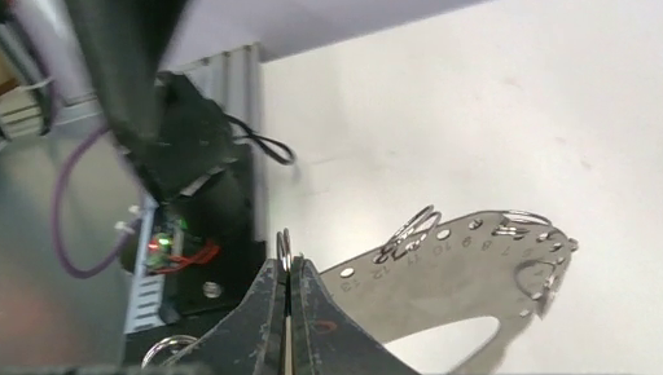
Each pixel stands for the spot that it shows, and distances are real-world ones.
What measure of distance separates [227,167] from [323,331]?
0.377 m

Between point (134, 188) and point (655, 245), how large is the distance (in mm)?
481

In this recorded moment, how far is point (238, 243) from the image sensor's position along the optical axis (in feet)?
1.617

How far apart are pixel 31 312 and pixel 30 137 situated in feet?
0.994

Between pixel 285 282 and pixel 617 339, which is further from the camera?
pixel 617 339

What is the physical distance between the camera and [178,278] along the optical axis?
482 millimetres

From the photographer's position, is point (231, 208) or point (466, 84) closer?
point (231, 208)

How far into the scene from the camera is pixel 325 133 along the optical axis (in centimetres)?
57.8

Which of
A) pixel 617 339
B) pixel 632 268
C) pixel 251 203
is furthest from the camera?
pixel 251 203

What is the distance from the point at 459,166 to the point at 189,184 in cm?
23.5

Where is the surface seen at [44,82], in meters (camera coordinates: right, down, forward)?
(-0.379, -0.139, 0.715)

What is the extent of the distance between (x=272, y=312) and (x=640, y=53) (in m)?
0.568

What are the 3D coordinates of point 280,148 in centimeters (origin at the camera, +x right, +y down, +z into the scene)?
(-5.3, -4.0, 56.6)

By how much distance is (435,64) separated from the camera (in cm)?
61.8

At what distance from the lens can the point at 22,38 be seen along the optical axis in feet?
2.251

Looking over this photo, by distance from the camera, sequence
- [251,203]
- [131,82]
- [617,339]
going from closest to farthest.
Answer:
[131,82]
[617,339]
[251,203]

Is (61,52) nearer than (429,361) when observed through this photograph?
No

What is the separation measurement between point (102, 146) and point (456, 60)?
0.420 metres

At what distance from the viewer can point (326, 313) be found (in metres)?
0.102

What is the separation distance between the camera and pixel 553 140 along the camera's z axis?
0.501 m

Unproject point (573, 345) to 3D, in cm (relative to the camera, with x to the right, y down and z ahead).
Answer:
(15.5, 10.3, 36.7)

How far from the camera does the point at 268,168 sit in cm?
55.9

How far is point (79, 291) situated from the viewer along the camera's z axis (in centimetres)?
50.3
